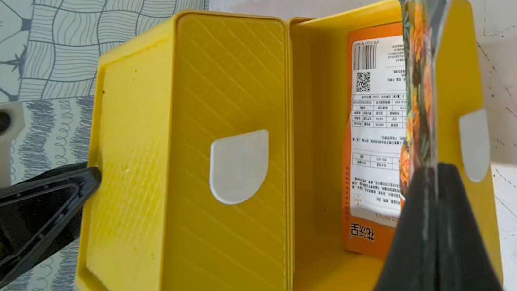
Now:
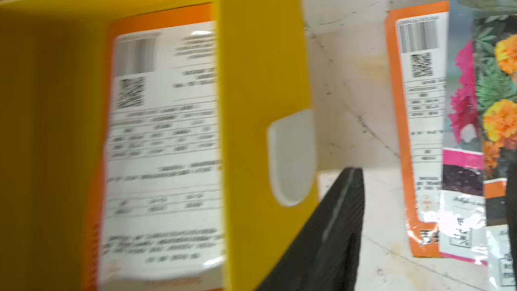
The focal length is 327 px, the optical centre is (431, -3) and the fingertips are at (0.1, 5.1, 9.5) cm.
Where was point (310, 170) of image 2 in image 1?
[486, 158]
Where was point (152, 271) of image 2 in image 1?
[379, 207]
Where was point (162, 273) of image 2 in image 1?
[385, 210]
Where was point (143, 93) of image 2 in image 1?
[370, 83]
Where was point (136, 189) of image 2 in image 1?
[369, 148]
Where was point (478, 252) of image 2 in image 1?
out of view
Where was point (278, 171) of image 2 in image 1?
[465, 154]
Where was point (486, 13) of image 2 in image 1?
out of view
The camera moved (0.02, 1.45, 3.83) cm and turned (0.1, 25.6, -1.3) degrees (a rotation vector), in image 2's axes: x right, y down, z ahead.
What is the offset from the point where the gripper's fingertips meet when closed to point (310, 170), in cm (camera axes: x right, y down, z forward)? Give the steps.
Match in image 1: (486, 158)
Lens distortion: small
With the camera's turn undone = (486, 158) rotated by (-0.1, -25.6, 1.3) degrees = (333, 163)
Shift in x = 333 − 310 = 23 px
Pixels from centre = 333 − 431 = -98 px
Depth = (focal length × move right − pixels from centre × move ahead) ÷ shift = (327 × 0.02 − (-98) × 3.83) ÷ 23 = (6.54 − (-375.34)) ÷ 23 = 381.88 ÷ 23 = 16.6 cm
Right of the camera ≈ -6.2 cm
Down from the camera ≈ 8.2 cm
From the fingertips = (right, down, depth) − fingertips = (-6.2, 8.2, 16.6) − (0.1, 5.1, 9.5) = (-6.3, 3.1, 7.1) cm
Between the fingers? no
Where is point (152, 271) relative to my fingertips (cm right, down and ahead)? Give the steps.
Match in image 1: (379, 207)
Lens distortion: small
With the camera's turn undone = (379, 207) rotated by (-0.1, -25.6, 1.3) degrees = (199, 248)
Shift in x = 199 − 152 = 47 px
Pixels from centre = 199 − 431 = -232 px
Depth = (focal length × move right − pixels from centre × move ahead) ÷ shift = (327 × 0.02 − (-232) × 3.83) ÷ 47 = (6.54 − (-888.56)) ÷ 47 = 895.1 ÷ 47 = 19.0 cm
Right of the camera ≈ -16.3 cm
Down from the camera ≈ 14.9 cm
From the fingertips = (right, down, depth) − fingertips = (-16.3, 14.9, 19.0) − (0.1, 5.1, 9.5) = (-16.4, 9.8, 9.5) cm
Between the fingers? no
